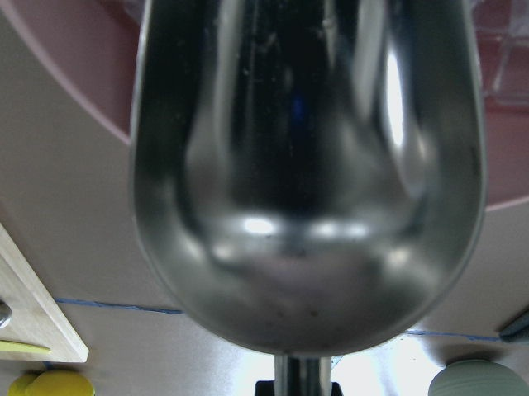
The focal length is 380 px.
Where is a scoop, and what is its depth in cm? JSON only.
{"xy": [309, 148], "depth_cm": 9.2}
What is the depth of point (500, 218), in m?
0.290
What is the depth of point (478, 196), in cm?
10.8
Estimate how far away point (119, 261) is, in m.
0.342
